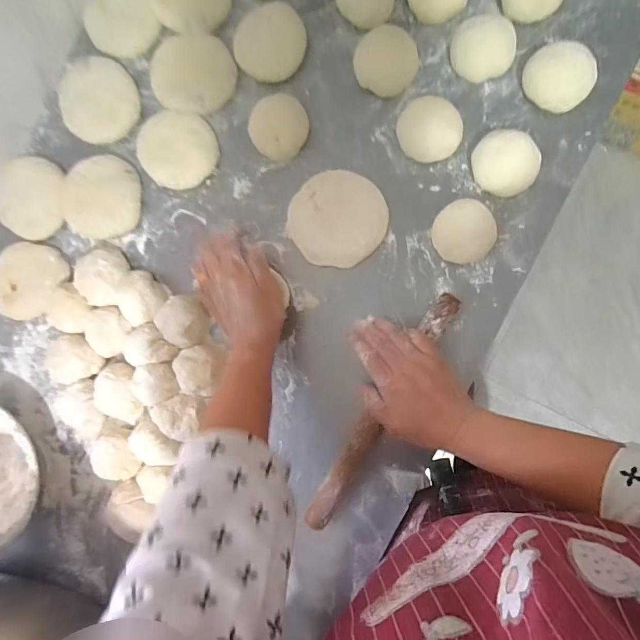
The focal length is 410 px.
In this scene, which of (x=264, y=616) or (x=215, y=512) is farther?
(x=215, y=512)

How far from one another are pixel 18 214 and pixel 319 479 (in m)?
0.476

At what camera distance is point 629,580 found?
16.2cm

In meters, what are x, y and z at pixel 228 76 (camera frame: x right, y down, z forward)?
(-0.102, -0.279, 0.504)

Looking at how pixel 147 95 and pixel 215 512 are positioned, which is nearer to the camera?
pixel 215 512

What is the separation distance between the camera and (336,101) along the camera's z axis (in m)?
0.482

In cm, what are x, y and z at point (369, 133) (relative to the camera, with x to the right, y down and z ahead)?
(5.9, -21.0, 47.6)

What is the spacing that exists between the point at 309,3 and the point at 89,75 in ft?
0.883

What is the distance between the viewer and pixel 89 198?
19.47 inches

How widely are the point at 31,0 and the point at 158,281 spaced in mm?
325

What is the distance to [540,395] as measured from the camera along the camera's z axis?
116.3 cm

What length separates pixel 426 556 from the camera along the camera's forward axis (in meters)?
0.237

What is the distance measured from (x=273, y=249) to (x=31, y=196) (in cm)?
29.2

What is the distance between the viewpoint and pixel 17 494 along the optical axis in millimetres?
504

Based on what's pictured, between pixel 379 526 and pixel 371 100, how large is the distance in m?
0.479

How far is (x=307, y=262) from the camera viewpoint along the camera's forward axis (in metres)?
0.473

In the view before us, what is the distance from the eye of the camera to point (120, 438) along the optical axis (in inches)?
18.45

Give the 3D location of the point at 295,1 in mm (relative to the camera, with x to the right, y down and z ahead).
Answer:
(-25, -362, 498)

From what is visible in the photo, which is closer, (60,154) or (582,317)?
(60,154)

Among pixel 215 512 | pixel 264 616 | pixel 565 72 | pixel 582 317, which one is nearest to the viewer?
pixel 264 616

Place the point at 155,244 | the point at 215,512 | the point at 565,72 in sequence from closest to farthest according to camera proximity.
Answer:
the point at 215,512 < the point at 565,72 < the point at 155,244

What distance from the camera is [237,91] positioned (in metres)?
0.509

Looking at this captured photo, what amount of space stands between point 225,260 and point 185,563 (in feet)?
0.927
